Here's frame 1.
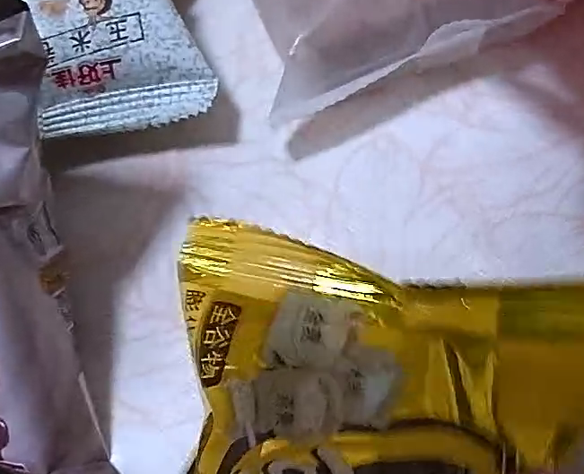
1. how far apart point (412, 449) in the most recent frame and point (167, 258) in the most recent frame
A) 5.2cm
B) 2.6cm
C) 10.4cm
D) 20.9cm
C) 10.4cm
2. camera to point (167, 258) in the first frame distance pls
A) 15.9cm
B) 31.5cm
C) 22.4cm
A) 15.9cm
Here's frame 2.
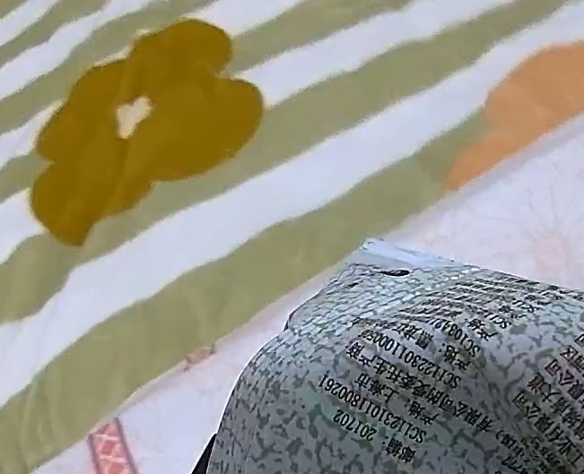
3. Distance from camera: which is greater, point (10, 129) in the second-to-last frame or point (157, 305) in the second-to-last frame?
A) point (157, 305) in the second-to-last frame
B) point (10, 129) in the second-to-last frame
A) point (157, 305) in the second-to-last frame
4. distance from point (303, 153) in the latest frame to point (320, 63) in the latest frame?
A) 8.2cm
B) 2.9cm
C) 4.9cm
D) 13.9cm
D) 13.9cm
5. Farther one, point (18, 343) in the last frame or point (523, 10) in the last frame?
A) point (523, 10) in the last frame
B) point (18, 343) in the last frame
A) point (523, 10) in the last frame
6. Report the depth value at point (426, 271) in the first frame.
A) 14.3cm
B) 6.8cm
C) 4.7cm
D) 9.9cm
A) 14.3cm
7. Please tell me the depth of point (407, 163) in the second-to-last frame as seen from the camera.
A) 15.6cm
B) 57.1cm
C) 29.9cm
A) 15.6cm
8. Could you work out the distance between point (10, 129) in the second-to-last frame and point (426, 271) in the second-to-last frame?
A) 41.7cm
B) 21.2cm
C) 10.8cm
C) 10.8cm
